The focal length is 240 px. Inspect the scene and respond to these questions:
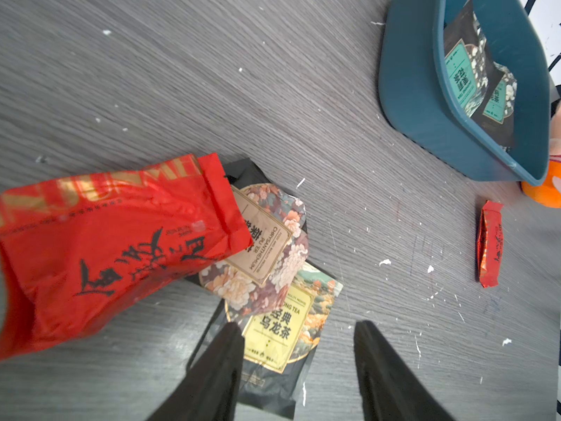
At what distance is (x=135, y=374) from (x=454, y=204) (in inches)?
13.26

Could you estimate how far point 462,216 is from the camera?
0.943ft

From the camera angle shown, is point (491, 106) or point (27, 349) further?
point (491, 106)

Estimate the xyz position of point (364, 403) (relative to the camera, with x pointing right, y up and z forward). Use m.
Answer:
(0.030, -0.065, 0.084)

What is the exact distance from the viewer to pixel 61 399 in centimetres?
11.2

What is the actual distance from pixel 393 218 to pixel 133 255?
0.209 meters

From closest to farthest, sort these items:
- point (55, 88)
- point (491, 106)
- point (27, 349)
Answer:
point (27, 349), point (55, 88), point (491, 106)

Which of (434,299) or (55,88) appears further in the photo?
(434,299)

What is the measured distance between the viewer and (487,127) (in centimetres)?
23.8

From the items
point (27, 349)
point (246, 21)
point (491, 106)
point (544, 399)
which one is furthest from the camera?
point (544, 399)

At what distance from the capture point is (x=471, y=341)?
289 millimetres

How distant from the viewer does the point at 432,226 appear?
10.00 inches

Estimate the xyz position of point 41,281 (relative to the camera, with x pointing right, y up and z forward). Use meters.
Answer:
(-0.083, -0.023, 0.087)

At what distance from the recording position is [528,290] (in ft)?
1.283

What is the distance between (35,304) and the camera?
0.279 feet

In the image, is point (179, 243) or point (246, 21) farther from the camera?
point (246, 21)

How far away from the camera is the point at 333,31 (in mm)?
192

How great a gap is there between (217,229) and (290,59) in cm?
13.1

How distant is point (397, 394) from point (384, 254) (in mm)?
170

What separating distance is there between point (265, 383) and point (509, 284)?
417 millimetres

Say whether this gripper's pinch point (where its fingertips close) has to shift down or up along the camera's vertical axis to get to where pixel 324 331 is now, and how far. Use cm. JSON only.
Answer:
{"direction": "down", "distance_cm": 3.9}

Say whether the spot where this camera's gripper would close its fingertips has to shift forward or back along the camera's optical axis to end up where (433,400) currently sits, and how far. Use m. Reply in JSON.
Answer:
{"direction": "back", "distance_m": 0.038}

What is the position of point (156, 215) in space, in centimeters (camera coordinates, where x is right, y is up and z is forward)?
(-5.6, -0.2, 10.9)

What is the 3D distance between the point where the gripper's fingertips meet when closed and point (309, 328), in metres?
0.080

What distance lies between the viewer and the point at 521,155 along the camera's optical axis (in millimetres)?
273

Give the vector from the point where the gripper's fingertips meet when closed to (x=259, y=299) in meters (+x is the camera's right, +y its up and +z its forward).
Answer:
(-0.018, -0.003, 0.052)

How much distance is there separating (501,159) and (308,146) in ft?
0.600
